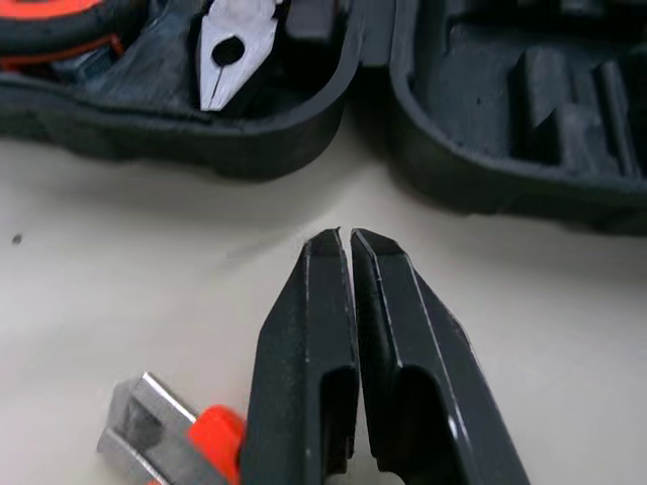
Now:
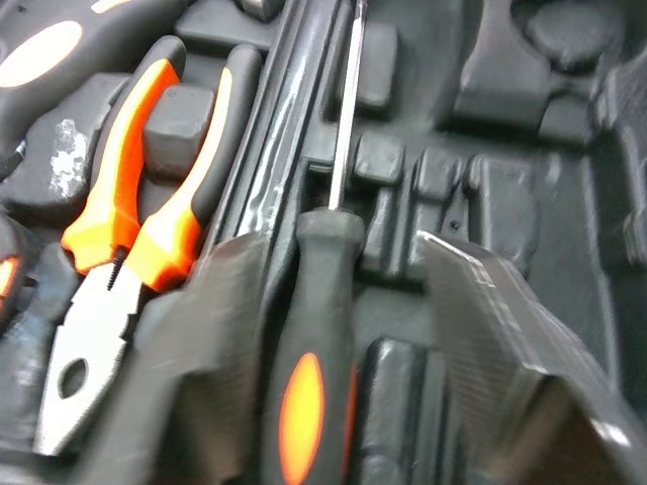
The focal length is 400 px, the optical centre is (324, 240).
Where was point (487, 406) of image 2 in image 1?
on the gripper
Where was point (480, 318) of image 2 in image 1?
on the gripper
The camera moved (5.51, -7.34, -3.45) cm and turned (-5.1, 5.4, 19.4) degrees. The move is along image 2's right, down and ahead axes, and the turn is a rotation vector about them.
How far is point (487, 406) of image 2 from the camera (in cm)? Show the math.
Same point in image 1: it moves with the camera, so can't triangulate
Estimated depth ≈ 6.6 cm
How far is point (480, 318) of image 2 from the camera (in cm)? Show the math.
Same point in image 1: it moves with the camera, so can't triangulate
Estimated depth ≈ 6.8 cm
